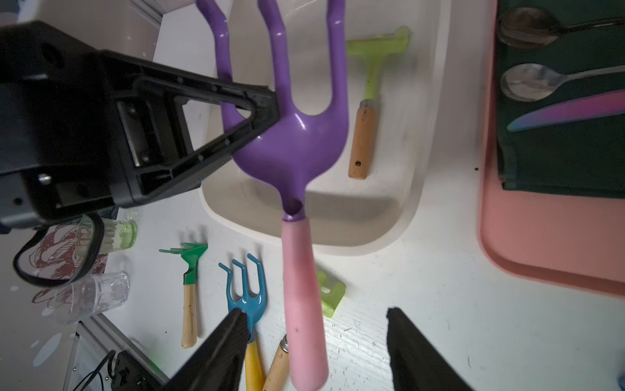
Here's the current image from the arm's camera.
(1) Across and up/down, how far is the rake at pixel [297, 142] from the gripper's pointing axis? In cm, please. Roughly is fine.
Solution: Aligning the claw with the rake at pixel [297, 142] in the gripper's frame takes 1 cm to the left and 6 cm up.
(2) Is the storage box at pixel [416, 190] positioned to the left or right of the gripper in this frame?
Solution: For the storage box at pixel [416, 190], it's right.
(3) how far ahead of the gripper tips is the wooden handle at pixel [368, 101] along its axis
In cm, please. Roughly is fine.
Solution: 22 cm.
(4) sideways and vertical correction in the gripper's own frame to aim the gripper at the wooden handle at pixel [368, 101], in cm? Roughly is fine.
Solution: You'd move 6 cm to the right and 6 cm up.
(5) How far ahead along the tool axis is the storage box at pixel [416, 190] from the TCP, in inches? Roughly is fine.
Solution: Around 4 in forward.
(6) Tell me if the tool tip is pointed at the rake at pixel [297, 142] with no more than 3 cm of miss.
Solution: No
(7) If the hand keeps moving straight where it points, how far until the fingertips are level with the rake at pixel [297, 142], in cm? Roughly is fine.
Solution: It's 6 cm.
